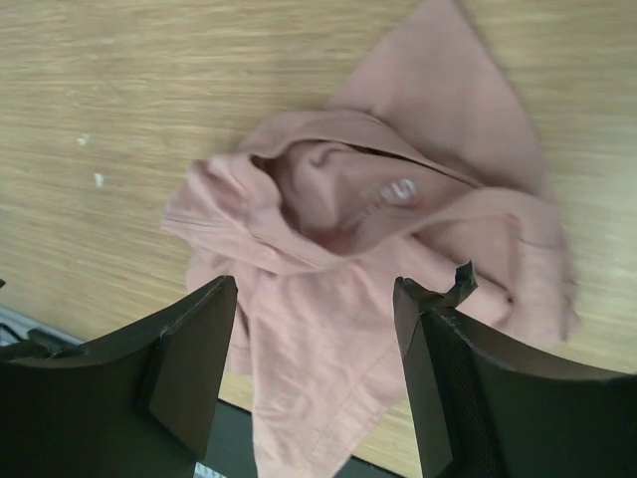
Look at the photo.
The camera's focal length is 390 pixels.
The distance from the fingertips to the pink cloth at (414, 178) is 11 cm.
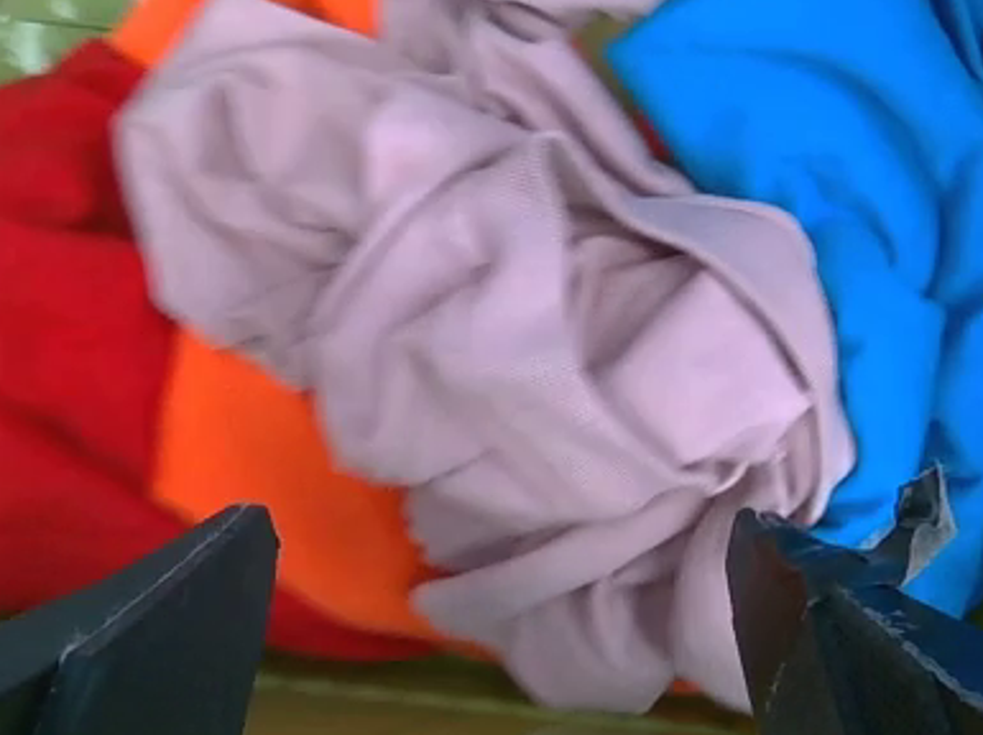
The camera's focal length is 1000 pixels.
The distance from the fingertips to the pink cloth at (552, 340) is 8 cm.
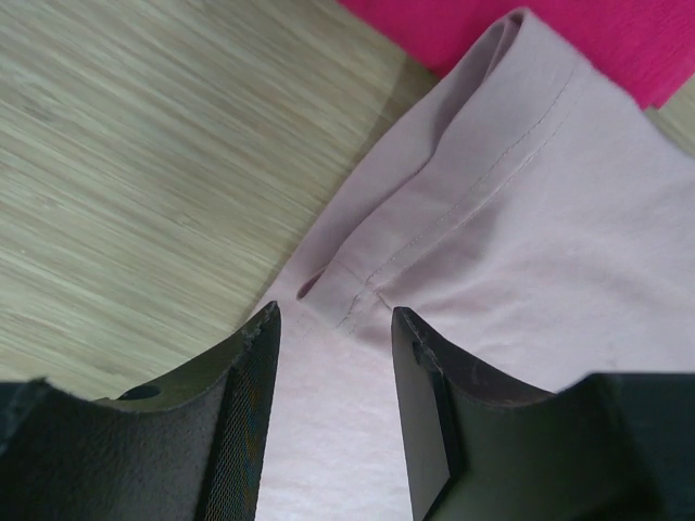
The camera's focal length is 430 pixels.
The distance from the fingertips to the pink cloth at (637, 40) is 13 cm.
